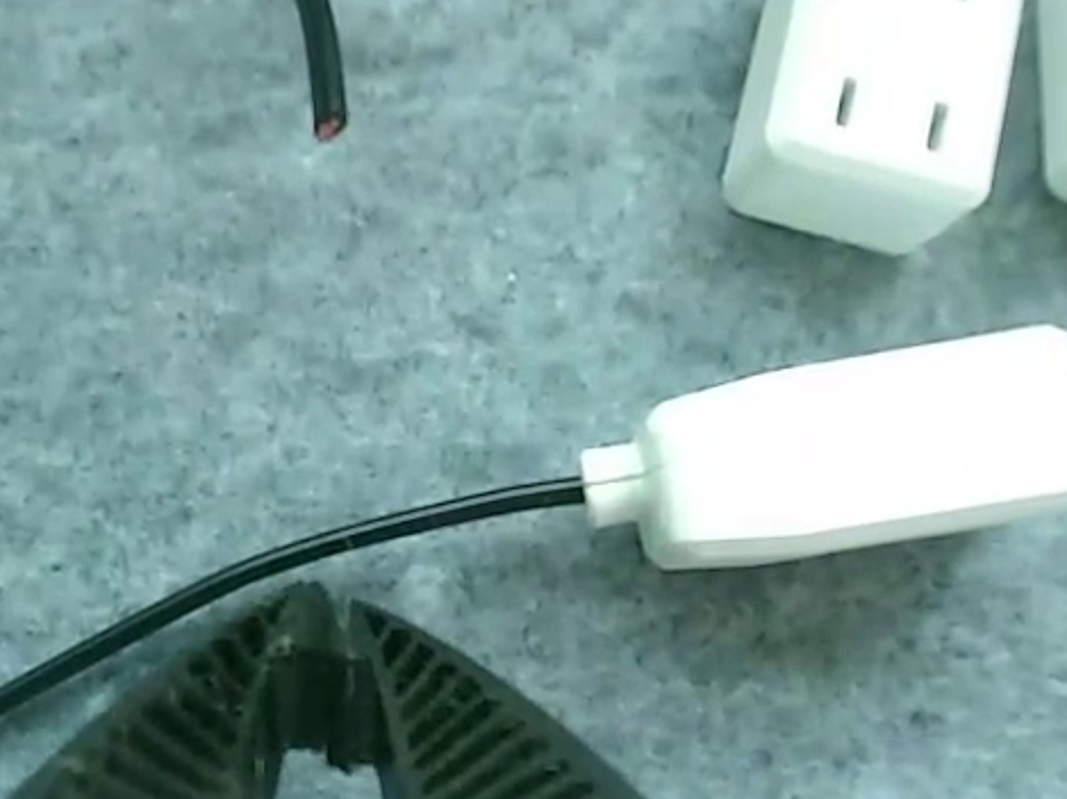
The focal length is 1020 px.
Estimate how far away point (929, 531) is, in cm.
12.0
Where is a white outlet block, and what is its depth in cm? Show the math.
Pixel: (881, 51)
Opposite edges: (761, 22), (1009, 81)
Span in the image = √((1009 - 761)² + (81 - 22)²) = 255 px
Actual span ≈ 3.2 cm
Distance = focal length × actual span / span in the image = 1020 × 3.2 / 255 = 12.8 cm
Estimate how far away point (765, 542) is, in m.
0.119
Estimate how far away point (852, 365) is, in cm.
12.4
